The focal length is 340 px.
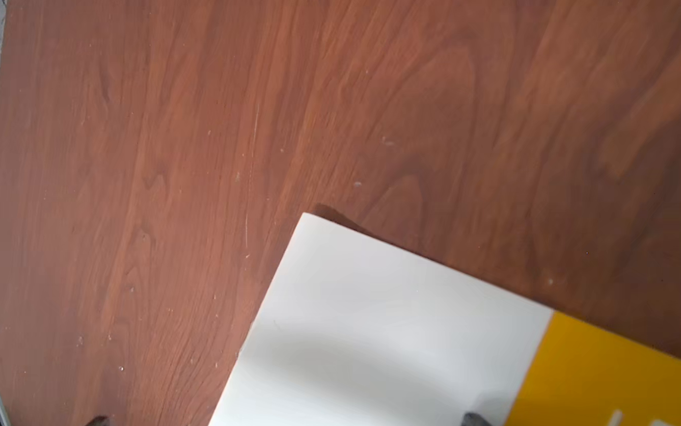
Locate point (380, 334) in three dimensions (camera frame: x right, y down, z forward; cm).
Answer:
(1.2, 3.7, 11.1)

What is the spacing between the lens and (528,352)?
0.306 feet

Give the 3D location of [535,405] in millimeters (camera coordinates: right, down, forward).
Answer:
(48, 46, 92)

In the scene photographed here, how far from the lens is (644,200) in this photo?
88 millimetres

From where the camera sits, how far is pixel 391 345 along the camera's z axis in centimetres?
10.9

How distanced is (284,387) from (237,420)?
3.1cm

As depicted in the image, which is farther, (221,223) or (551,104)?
(221,223)

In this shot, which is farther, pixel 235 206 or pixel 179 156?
pixel 179 156

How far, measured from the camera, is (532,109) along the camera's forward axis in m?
0.100

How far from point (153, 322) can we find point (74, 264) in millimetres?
108

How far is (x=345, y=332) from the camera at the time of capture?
11.6 centimetres

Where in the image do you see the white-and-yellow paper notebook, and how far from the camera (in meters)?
(371, 364), 0.112 meters

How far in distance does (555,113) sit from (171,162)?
0.535 ft

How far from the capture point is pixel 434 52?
11.3 cm

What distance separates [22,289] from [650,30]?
427 millimetres

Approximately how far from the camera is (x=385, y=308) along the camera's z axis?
0.111m

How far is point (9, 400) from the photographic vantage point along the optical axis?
285mm

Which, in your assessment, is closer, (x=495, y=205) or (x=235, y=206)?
(x=495, y=205)
